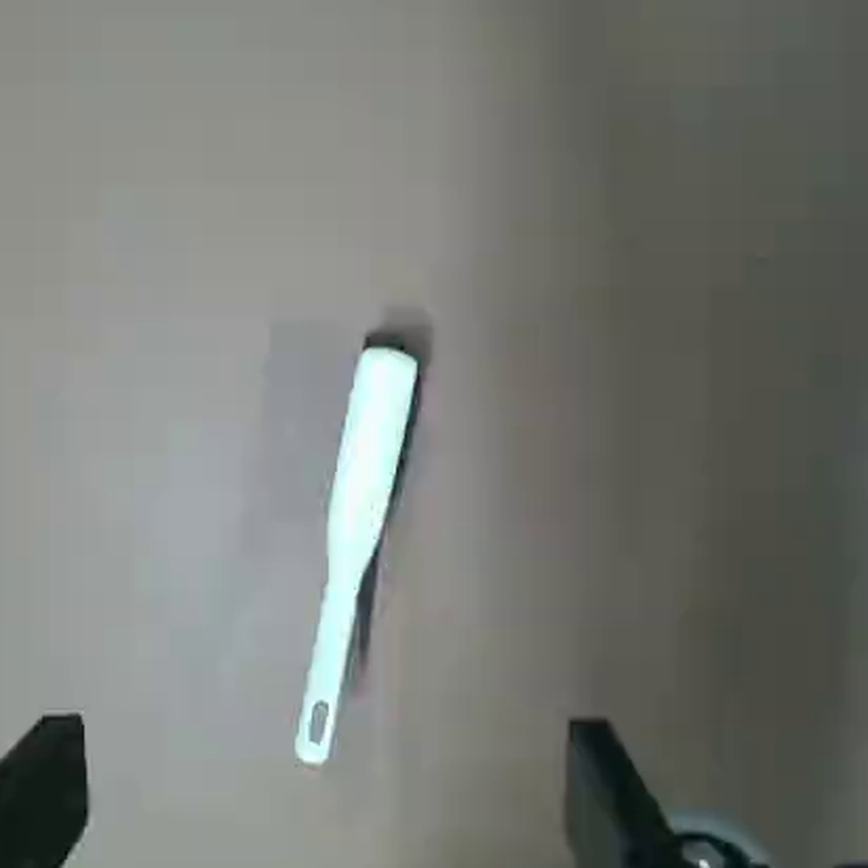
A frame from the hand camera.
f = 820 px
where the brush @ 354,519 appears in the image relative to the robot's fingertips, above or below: above
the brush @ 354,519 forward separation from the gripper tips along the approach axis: 0.405 metres
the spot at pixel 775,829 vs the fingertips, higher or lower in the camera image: lower
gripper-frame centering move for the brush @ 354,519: left 0.012 metres, down 0.037 metres
